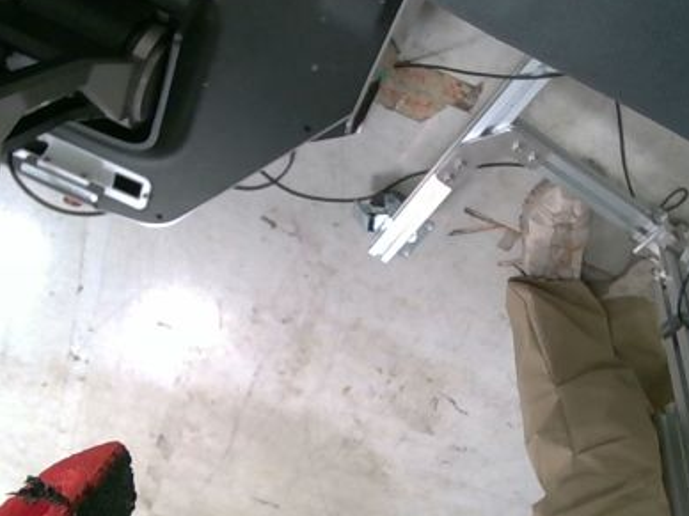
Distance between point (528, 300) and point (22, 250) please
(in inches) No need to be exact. around 47in
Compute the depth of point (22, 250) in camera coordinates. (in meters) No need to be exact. around 1.67m
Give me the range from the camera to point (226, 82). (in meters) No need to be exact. around 0.92m
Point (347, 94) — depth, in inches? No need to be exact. around 36in
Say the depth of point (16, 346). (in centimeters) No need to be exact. around 188cm
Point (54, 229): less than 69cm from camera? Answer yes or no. no
